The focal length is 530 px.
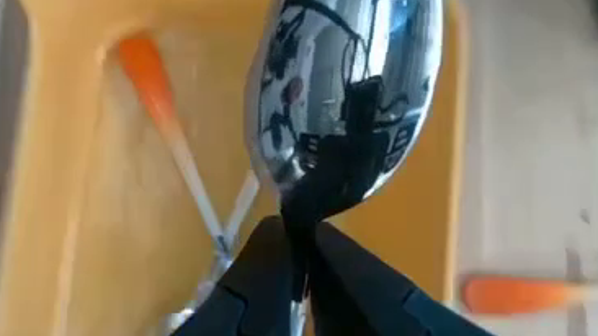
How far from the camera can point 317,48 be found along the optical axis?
3.32 inches

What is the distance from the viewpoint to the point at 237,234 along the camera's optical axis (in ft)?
0.74

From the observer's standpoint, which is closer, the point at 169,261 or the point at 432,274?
the point at 432,274

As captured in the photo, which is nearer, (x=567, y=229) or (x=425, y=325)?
(x=425, y=325)

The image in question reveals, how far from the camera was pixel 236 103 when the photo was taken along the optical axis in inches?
9.10

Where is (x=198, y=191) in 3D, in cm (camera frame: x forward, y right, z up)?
(22.5, -4.3, -1.0)

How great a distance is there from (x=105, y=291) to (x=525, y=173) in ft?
0.66

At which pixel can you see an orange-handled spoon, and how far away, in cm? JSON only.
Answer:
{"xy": [165, 126], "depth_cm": 22.5}

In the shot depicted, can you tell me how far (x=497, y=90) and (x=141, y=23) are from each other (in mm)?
171

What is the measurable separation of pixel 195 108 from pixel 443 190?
113 millimetres

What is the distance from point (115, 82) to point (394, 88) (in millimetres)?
166

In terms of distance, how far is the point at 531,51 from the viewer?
0.27 meters

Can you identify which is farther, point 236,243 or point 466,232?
point 466,232

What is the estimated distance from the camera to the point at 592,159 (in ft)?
0.88

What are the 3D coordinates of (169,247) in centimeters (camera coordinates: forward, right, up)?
(22.0, -5.5, -3.3)

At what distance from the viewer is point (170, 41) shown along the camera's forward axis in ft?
0.74

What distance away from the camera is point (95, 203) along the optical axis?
0.22m

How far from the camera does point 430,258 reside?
0.17 meters
